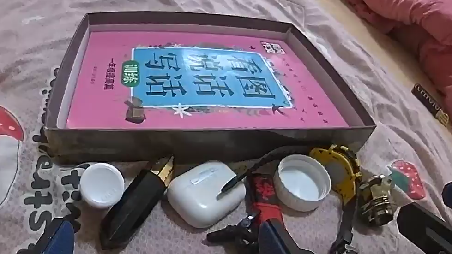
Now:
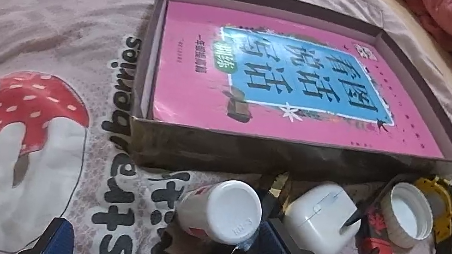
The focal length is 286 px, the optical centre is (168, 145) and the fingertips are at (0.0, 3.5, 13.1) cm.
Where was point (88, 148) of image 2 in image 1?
[21, 154]
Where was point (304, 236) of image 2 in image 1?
[185, 205]
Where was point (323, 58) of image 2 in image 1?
[224, 60]
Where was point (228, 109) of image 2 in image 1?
[126, 115]
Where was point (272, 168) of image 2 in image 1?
[160, 154]
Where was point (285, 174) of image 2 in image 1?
[166, 157]
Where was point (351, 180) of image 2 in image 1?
[240, 158]
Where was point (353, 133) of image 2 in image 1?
[243, 119]
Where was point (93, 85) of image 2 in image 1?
[28, 109]
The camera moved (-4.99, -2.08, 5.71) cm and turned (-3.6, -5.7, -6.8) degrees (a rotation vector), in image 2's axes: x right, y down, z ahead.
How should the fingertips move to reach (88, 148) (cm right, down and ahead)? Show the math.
In image 1: (21, 154)
Lens distortion: too large to triangulate
Estimated depth ≈ 16.1 cm
Right of the camera = (x - centre x) * depth / focal length = (88 - 168) * 16.1 / 286 = -4.5 cm
Down from the camera = (y - centre y) * depth / focal length = (148 - 145) * 16.1 / 286 = 0.2 cm
From the fingertips = (right, down, depth) - fingertips = (-4.5, 0.2, 16.1) - (0.0, 3.5, 13.1) = (-4.5, -3.3, 3.0) cm
Between the fingers? no
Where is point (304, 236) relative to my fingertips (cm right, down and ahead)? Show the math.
In image 1: (185, 205)
Lens distortion: too large to triangulate
Estimated depth ≈ 13.9 cm
Right of the camera ≈ 7.5 cm
Down from the camera ≈ 5.0 cm
From the fingertips = (right, down, depth) - fingertips = (7.5, 5.0, 13.9) - (0.0, 3.5, 13.1) = (7.5, 1.5, 0.8) cm
Between the fingers? no
